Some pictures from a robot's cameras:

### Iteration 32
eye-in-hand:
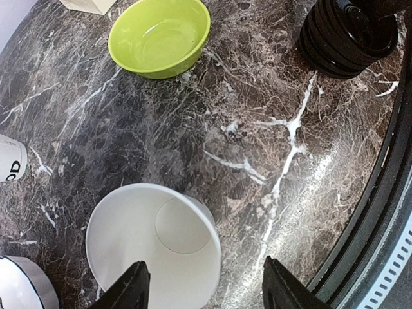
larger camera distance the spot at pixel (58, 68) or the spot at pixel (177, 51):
spot at pixel (58, 68)
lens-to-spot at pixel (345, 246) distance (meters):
0.197
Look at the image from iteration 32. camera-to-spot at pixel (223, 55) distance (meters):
0.242
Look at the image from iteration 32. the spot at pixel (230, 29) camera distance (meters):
0.245

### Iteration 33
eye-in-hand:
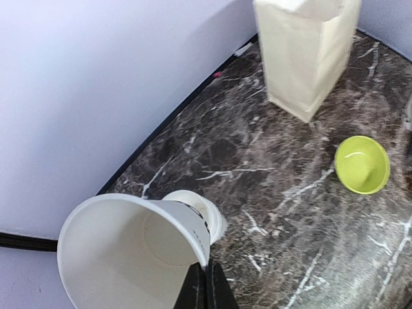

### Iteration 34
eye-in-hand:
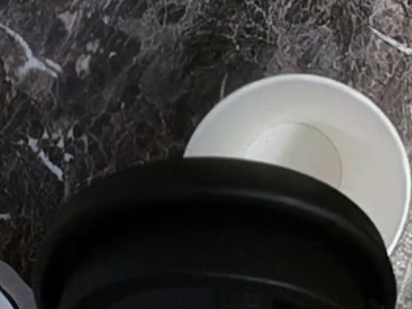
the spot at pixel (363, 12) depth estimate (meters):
0.260

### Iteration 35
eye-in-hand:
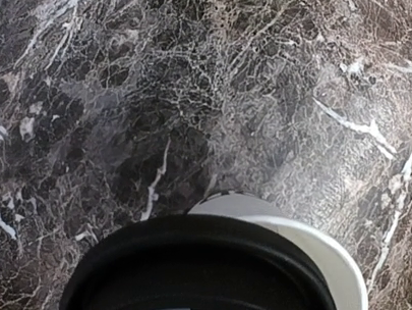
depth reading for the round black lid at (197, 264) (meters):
0.080
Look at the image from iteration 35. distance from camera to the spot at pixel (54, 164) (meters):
0.217
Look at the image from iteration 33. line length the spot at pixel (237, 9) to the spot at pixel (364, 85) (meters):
0.394
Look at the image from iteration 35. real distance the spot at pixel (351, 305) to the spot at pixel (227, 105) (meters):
0.141
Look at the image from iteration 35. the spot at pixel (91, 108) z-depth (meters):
0.215
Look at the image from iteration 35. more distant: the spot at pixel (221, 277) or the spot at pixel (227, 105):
spot at pixel (227, 105)
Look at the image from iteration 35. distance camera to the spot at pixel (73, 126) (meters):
0.216
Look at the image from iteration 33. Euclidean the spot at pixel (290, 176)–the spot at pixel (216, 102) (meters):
0.263
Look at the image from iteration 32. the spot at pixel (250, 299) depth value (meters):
0.204
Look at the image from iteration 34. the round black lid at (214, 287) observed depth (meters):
0.077
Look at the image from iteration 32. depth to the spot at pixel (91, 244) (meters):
0.122
